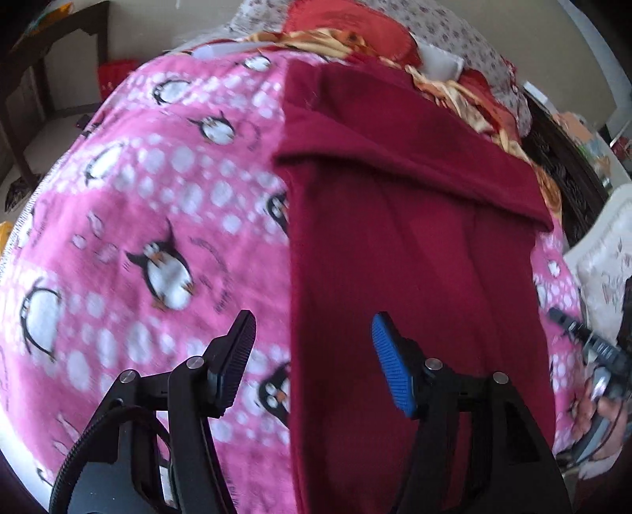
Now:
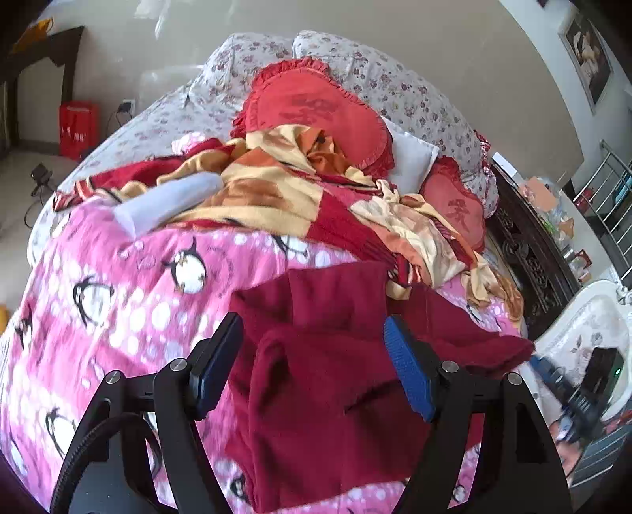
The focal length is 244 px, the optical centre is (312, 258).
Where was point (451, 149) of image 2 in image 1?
[476, 64]
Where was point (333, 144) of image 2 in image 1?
[364, 41]
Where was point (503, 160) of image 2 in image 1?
[533, 89]
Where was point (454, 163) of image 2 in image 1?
[482, 77]
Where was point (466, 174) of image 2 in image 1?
[496, 90]
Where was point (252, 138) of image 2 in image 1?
[295, 33]
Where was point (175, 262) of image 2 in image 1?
[246, 61]
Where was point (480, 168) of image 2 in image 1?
[509, 87]
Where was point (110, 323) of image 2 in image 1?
[185, 96]
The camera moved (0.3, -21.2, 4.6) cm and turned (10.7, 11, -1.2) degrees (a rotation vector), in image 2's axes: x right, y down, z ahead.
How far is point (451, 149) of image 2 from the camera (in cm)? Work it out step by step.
Same point in image 1: (476, 64)
Lens distortion: too large to triangulate
Estimated depth ≈ 75.3 cm
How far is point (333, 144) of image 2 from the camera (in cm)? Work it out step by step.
Same point in image 1: (364, 41)
Lens distortion: too large to triangulate
Estimated depth ≈ 48.7 cm
